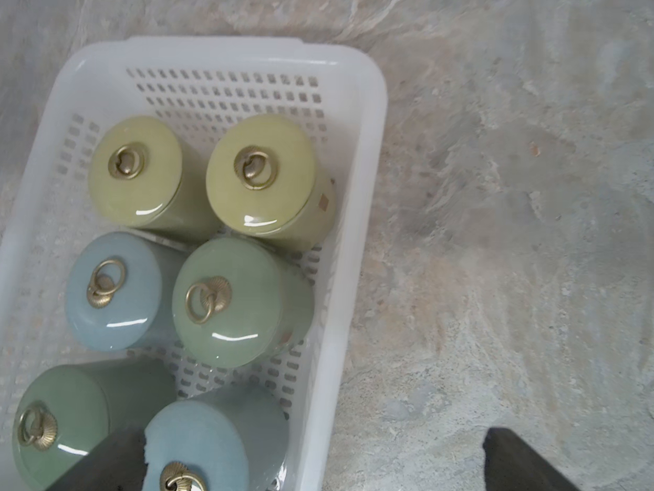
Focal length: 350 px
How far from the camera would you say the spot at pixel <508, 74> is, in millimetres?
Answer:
310 mm.
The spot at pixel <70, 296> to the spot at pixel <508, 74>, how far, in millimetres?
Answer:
393 mm.
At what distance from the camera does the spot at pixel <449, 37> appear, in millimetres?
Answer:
327 mm.
